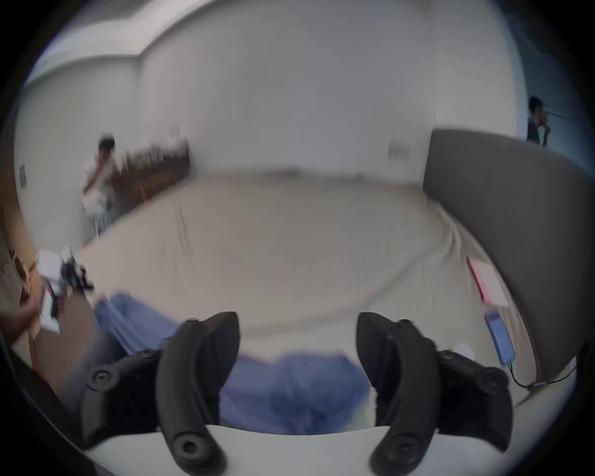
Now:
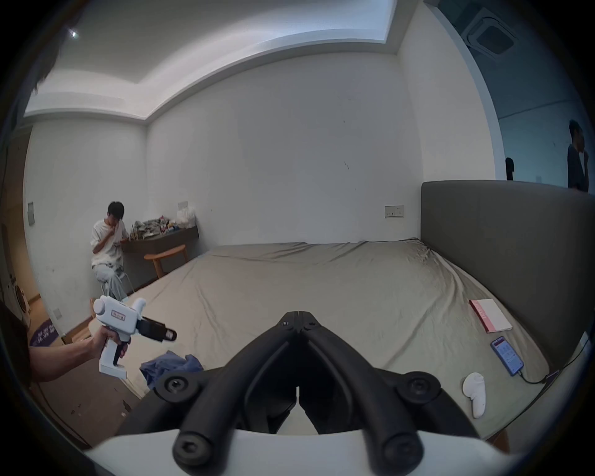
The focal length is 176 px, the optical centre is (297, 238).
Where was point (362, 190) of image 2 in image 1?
[366, 122]
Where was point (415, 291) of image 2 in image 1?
[408, 231]
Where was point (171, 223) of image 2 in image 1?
[162, 151]
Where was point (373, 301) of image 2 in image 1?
[359, 231]
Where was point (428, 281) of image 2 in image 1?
[424, 225]
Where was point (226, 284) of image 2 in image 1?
[207, 205]
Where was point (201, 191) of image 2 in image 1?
[193, 118]
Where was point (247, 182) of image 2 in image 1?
[241, 106]
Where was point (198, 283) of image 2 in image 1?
[180, 206]
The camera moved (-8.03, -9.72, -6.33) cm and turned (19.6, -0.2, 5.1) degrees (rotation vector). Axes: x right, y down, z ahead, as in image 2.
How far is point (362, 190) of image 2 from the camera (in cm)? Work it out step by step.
Same point in image 1: (366, 122)
Lens distortion: too large to triangulate
Depth: about 135.7 cm
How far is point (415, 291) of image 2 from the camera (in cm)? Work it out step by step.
Same point in image 1: (408, 231)
Lens distortion: too large to triangulate
Depth: about 66.2 cm
